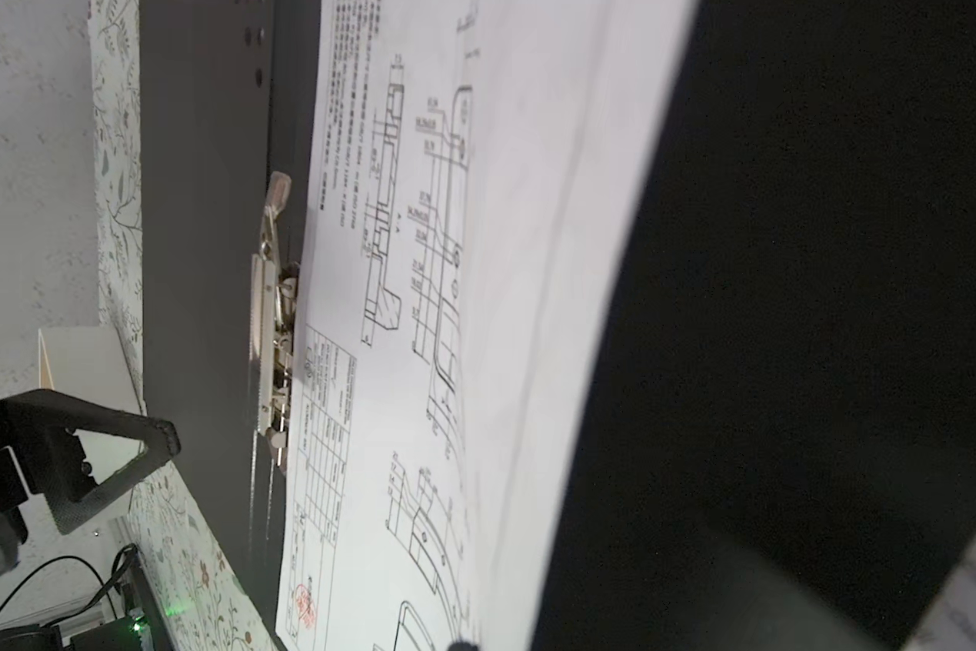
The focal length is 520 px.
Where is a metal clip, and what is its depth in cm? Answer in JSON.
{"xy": [274, 281], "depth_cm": 19.9}
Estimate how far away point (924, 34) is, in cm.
7.7
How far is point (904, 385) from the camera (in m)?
0.084
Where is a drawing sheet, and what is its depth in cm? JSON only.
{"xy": [408, 351], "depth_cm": 17.1}
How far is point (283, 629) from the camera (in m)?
0.283
